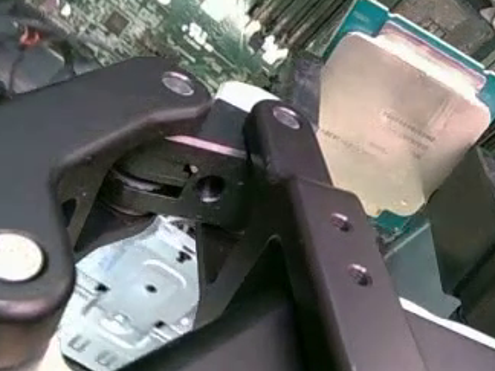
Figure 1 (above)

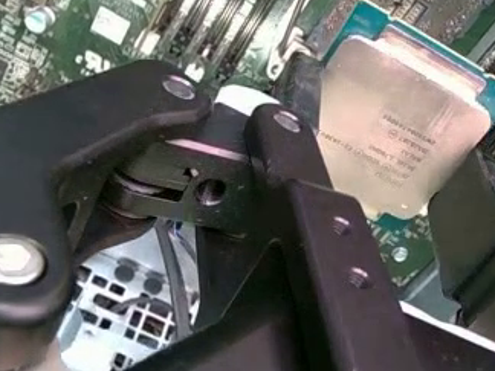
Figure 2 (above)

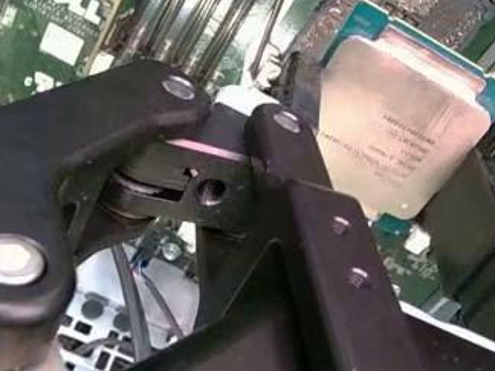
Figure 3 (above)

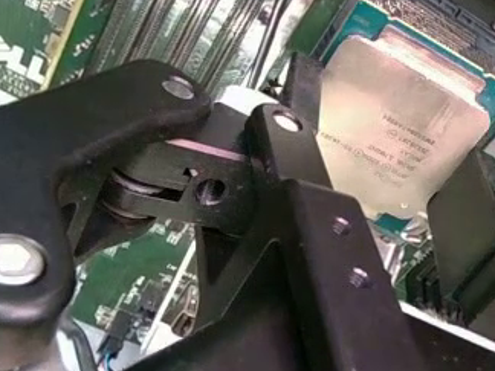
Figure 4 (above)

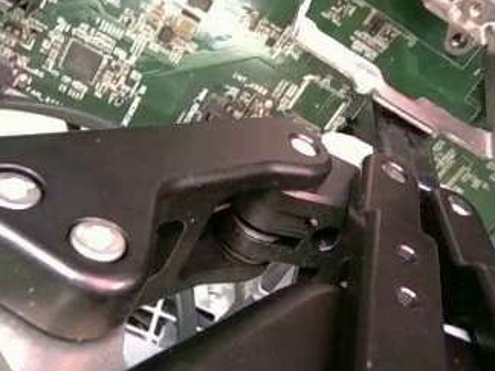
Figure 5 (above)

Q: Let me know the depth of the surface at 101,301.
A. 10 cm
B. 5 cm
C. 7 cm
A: C
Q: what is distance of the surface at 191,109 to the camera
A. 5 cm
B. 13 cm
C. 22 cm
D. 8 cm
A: C
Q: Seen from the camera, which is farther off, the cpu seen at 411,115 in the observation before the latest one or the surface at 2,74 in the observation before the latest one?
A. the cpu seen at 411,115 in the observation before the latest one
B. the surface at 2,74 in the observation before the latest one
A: B
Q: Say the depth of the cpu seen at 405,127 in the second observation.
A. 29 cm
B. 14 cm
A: B
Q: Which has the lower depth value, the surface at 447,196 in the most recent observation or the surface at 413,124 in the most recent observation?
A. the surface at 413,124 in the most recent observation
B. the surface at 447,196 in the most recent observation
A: B
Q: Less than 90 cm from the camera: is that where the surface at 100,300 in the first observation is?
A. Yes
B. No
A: A
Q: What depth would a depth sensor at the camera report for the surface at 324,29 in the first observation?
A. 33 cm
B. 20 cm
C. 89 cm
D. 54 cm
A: A
